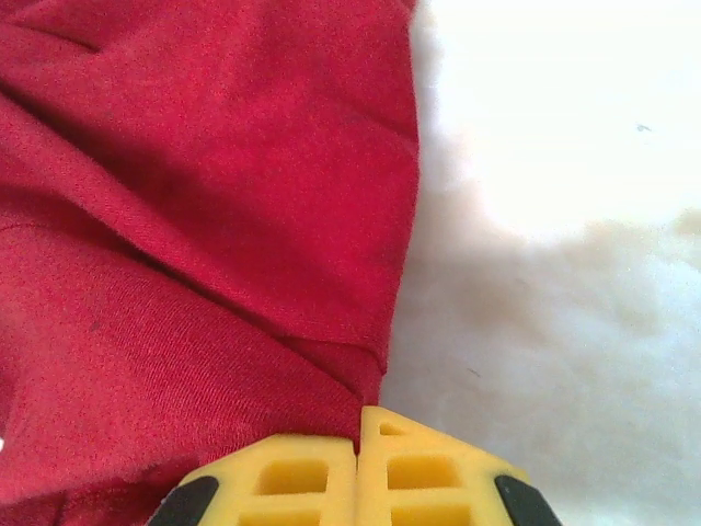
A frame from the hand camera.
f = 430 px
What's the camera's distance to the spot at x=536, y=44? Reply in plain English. It's 157 mm away.
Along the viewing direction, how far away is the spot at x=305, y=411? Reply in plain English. That's 84 mm.
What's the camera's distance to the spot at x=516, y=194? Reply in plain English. Estimated at 149 mm.
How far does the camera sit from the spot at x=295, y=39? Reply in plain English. 163 mm, roughly.
